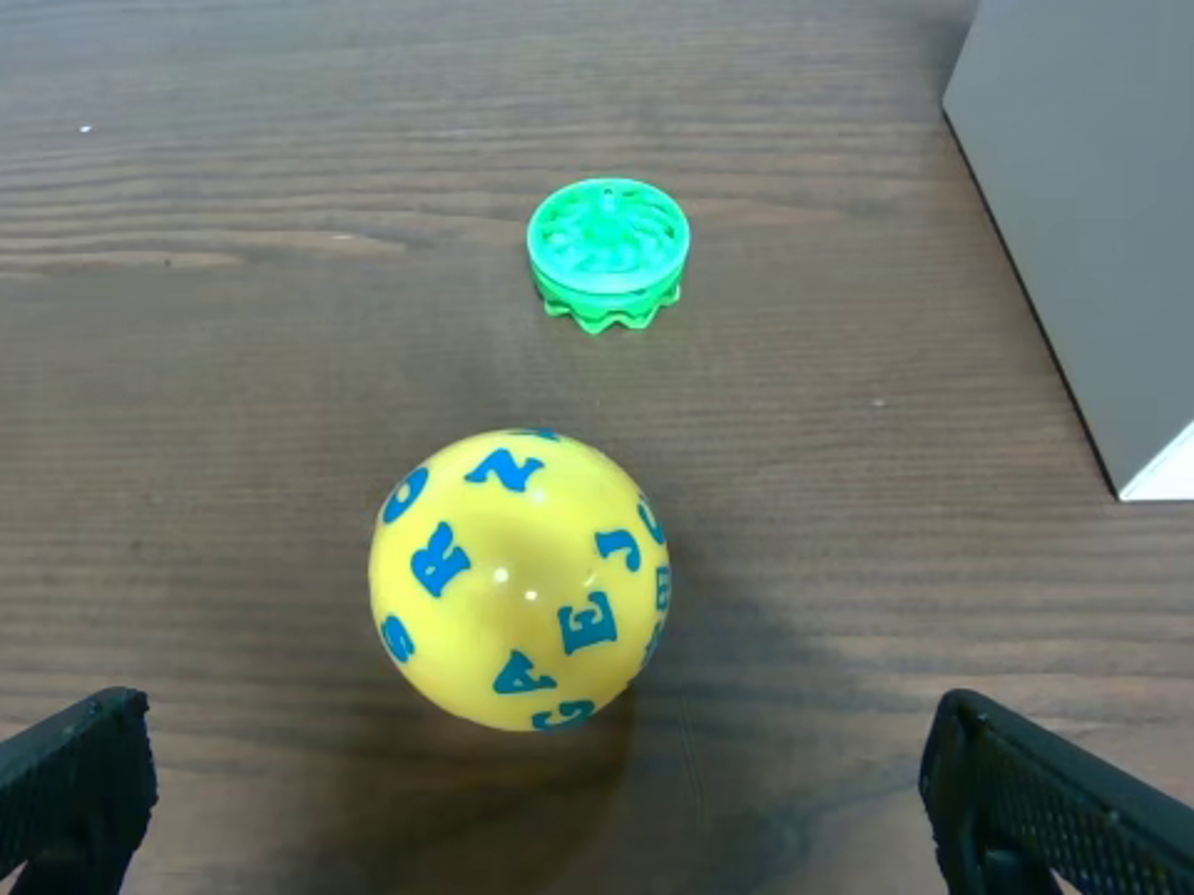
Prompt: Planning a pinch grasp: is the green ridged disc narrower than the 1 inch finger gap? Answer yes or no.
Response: No

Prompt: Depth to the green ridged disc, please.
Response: About 10.1 inches

